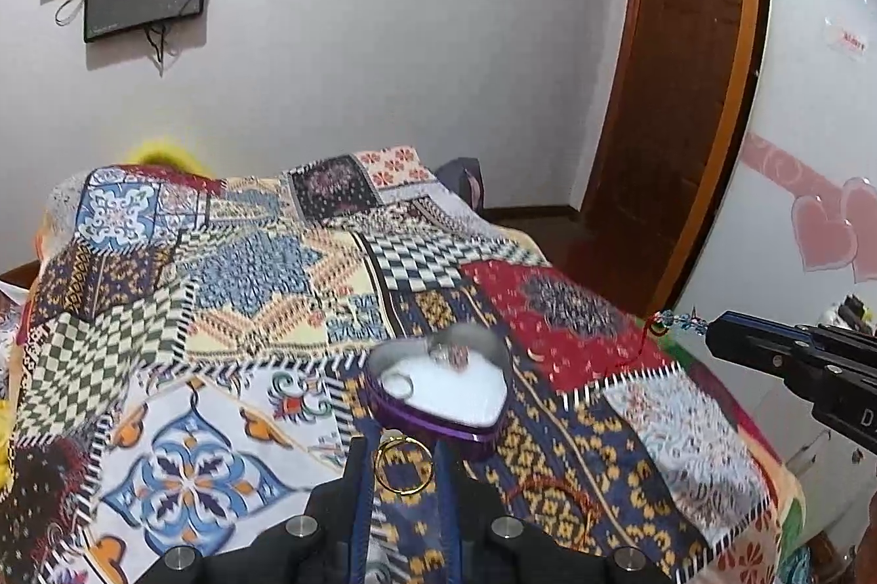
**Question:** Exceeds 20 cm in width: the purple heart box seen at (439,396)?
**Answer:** No

